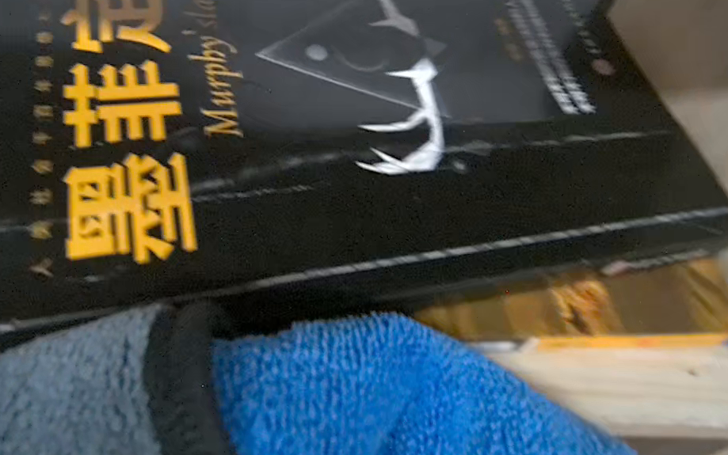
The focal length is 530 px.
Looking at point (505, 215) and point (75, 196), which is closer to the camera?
point (75, 196)

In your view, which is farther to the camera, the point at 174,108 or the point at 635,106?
the point at 635,106

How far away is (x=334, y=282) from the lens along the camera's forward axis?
0.117 meters

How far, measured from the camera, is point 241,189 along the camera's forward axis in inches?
4.86

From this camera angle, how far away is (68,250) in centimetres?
10.7

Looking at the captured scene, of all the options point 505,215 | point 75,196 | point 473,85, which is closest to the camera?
point 75,196

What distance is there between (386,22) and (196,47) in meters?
0.059

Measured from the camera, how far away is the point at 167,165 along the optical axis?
0.123m

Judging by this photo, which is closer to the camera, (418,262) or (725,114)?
(418,262)

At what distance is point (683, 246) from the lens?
0.145 m

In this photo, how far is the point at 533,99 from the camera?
15.9 cm

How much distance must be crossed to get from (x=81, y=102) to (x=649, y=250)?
0.147 m

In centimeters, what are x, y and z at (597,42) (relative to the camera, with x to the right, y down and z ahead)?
(7.5, -5.6, 17.9)

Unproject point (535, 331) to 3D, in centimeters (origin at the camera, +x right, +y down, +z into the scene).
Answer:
(4.1, 2.4, 13.6)

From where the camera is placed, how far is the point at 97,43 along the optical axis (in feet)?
0.453

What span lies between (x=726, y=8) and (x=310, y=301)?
14.3 centimetres

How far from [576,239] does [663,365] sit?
4.5 centimetres

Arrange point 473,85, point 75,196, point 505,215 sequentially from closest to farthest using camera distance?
point 75,196 → point 505,215 → point 473,85

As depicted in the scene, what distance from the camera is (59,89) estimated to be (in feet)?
0.419

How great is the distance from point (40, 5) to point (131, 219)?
7.4cm

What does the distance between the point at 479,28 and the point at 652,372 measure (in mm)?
105

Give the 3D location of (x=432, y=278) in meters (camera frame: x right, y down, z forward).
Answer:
(0.015, 0.011, 0.122)

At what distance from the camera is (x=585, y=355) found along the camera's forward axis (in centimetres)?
14.6
